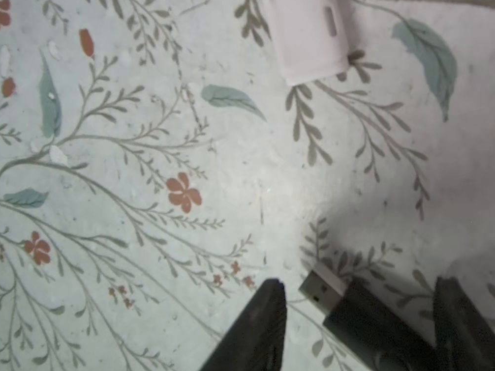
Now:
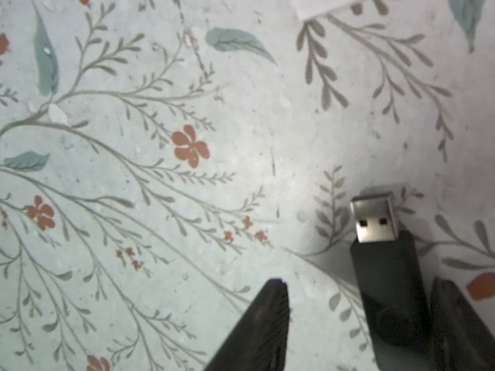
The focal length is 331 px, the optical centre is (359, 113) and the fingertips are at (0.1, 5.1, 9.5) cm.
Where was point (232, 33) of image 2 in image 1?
[226, 91]
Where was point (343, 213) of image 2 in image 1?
[326, 263]
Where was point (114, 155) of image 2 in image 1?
[110, 196]
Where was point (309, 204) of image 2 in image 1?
[295, 252]
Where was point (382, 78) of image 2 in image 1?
[364, 140]
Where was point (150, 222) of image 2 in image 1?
[142, 262]
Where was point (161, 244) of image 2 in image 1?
[153, 284]
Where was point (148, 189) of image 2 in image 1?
[142, 230]
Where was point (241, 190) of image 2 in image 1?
[231, 237]
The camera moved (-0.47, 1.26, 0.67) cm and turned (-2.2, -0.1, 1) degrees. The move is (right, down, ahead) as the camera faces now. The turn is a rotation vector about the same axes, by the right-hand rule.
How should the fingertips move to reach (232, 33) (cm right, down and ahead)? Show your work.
Same point in image 1: (226, 91)
Lens distortion: small, but non-square pixels can throw off triangulation
Estimated depth ≈ 10.1 cm
Right of the camera = (x − centre x) × depth / focal length = (232 − 359) × 10.1 / 331 = -3.9 cm
Down from the camera = (y − centre y) × depth / focal length = (33 − 113) × 10.1 / 331 = -2.4 cm
Offset = (right, down, depth) − fingertips = (-3.9, -2.4, 10.1) − (0.1, 5.1, 9.5) = (-4.0, -7.5, 0.6) cm
Is that point where the fingertips would close? no
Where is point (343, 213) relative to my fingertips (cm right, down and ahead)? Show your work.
Same point in image 1: (326, 263)
Lens distortion: small
With the camera's turn undone = (326, 263) rotated by (2.2, 0.1, -1) degrees = (330, 248)
Shift in y = 248 − 213 = 35 px
Pixels from centre = 248 − 113 = 135 px
Depth = (focal length × move down − pixels from centre × move ahead) / shift = (331 × 1.26 − 135 × 0.67) / 35 = (417.06 − 90.45) / 35 = 326.61 / 35 = 9.3 cm
Right of the camera ≈ -0.5 cm
Down from the camera ≈ 2.6 cm
Offset = (right, down, depth) − fingertips = (-0.5, 2.6, 9.3) − (0.1, 5.1, 9.5) = (-0.6, -2.5, -0.2) cm
Is that point where the fingertips would close? no
